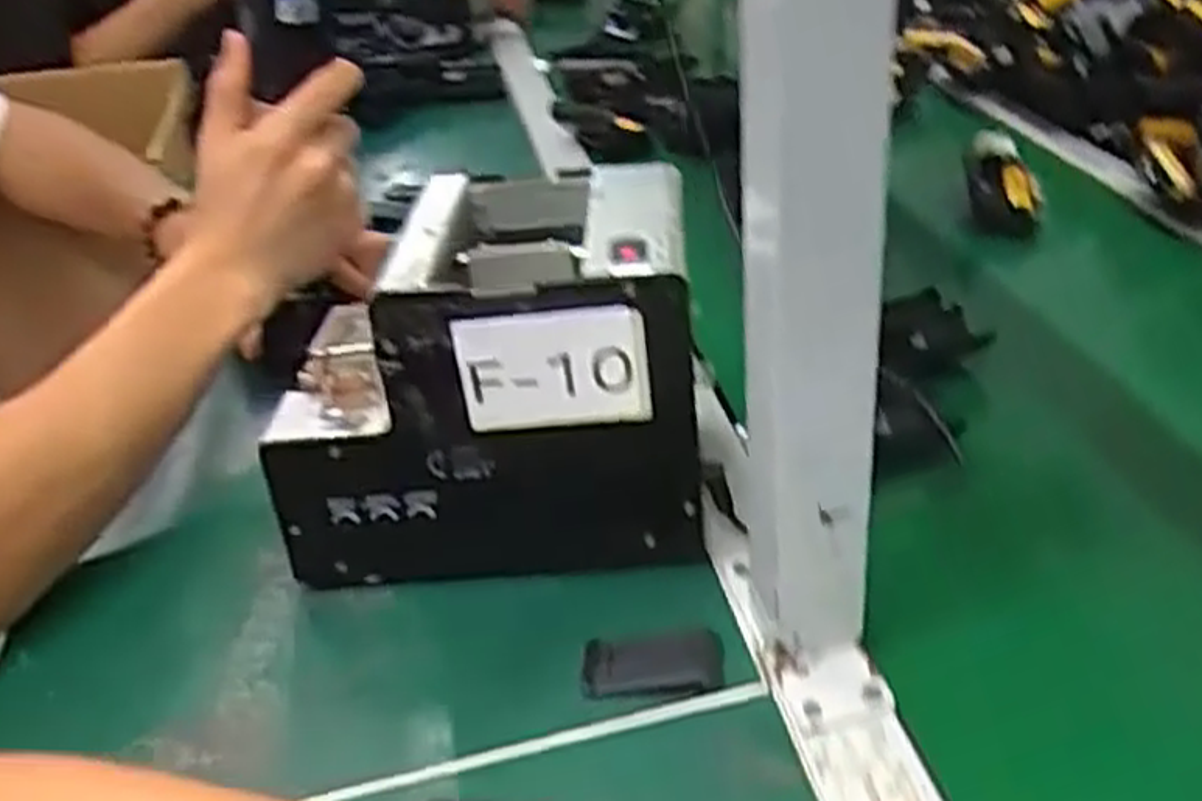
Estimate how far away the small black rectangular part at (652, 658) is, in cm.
44.2
